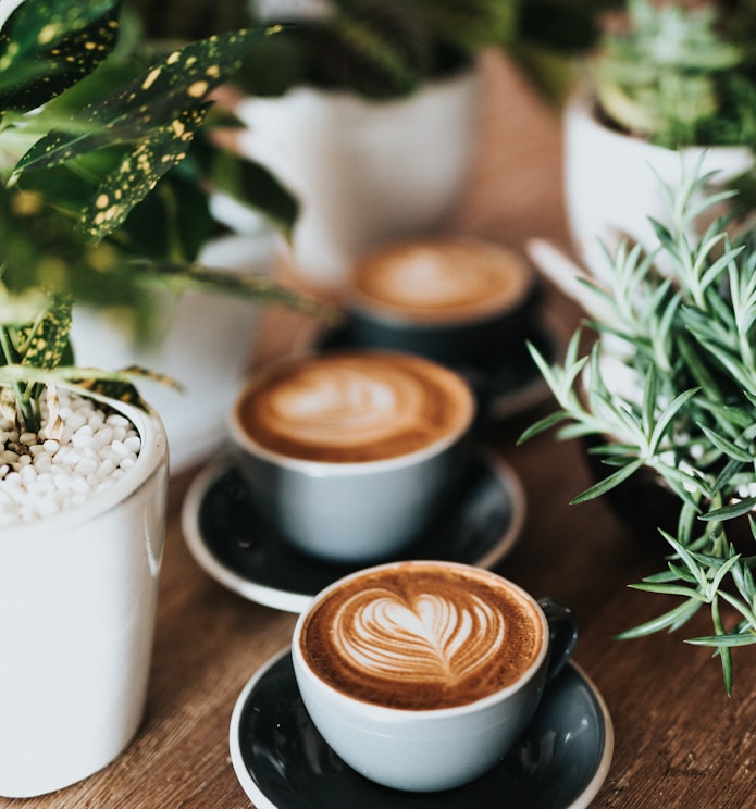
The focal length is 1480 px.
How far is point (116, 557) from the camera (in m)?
0.509
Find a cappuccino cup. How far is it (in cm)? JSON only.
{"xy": [426, 670], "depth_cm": 51.6}
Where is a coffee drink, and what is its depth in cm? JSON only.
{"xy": [421, 636], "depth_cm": 52.9}
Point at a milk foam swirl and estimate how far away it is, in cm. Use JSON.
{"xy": [356, 408], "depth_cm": 65.1}
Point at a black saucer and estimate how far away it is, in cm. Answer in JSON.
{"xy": [306, 576], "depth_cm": 62.8}
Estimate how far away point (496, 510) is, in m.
0.657
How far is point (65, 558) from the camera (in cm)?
49.6
